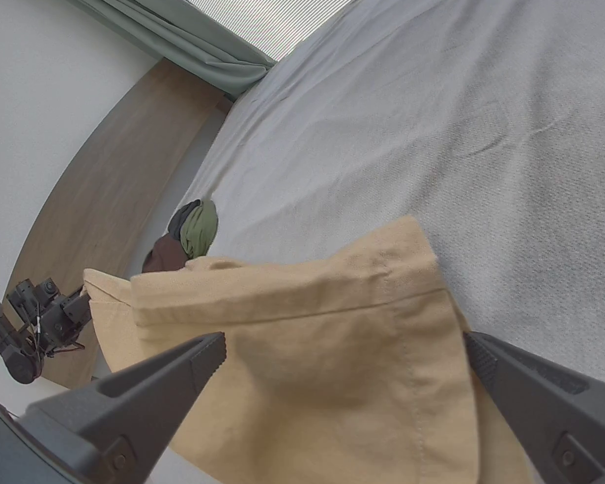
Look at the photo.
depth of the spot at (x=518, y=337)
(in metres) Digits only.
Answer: 0.084
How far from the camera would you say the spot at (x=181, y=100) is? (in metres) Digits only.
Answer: 1.104
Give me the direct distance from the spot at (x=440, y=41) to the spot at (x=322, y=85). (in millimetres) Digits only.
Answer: 236
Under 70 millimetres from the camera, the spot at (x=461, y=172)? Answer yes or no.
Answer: no
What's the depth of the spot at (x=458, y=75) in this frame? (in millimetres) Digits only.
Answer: 162
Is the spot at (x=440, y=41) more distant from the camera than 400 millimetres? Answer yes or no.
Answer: no
